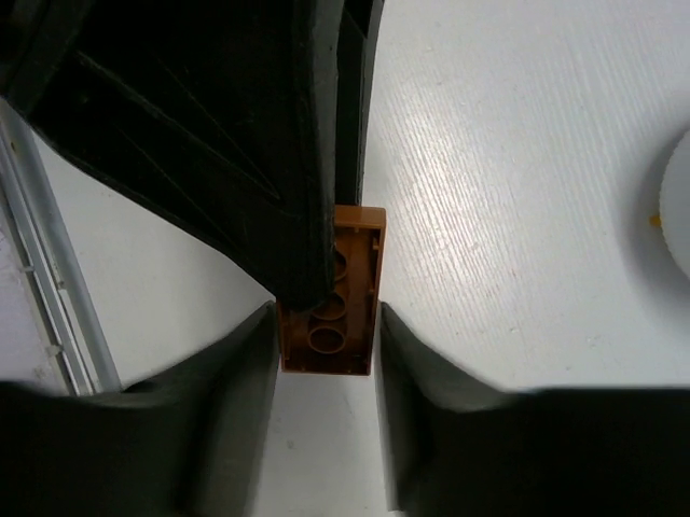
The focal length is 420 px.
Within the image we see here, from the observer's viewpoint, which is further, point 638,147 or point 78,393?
point 78,393

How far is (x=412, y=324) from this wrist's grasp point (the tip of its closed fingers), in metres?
0.161

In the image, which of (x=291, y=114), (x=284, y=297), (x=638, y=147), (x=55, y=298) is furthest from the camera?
(x=55, y=298)

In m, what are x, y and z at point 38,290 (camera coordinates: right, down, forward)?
(-0.230, 0.019, 0.313)

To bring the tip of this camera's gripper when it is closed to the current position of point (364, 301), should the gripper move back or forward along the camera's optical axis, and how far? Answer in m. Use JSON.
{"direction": "back", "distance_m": 0.019}

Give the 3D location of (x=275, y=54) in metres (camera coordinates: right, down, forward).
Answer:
(-0.013, -0.039, 0.078)

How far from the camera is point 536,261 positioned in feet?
0.961

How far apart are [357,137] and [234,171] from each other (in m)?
0.035

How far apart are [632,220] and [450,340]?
0.150 metres

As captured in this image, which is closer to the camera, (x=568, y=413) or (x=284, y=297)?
(x=568, y=413)

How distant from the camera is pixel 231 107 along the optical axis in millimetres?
87

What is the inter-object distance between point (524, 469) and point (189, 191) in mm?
93

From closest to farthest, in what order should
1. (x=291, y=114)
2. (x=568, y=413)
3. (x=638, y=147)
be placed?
(x=568, y=413)
(x=291, y=114)
(x=638, y=147)

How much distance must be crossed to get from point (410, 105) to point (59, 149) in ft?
0.811

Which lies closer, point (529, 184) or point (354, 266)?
point (354, 266)

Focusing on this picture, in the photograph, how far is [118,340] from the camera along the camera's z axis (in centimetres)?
31.2

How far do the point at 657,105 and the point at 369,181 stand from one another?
20.2 cm

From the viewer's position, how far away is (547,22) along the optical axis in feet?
0.938

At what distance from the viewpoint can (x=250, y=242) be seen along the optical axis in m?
0.110

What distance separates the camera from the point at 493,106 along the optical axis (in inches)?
11.43

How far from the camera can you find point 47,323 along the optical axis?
31.3 cm

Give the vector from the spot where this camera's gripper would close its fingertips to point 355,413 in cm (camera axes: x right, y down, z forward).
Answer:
(1.3, 9.0, 15.4)

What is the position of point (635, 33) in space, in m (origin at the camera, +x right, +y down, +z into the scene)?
(0.197, -0.157, 0.283)

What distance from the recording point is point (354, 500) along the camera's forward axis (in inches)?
12.05

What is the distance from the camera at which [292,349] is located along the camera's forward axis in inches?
5.71

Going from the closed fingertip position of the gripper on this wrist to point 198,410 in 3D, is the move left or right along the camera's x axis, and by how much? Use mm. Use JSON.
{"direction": "left", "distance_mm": 17}

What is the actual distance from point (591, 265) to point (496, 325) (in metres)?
0.078
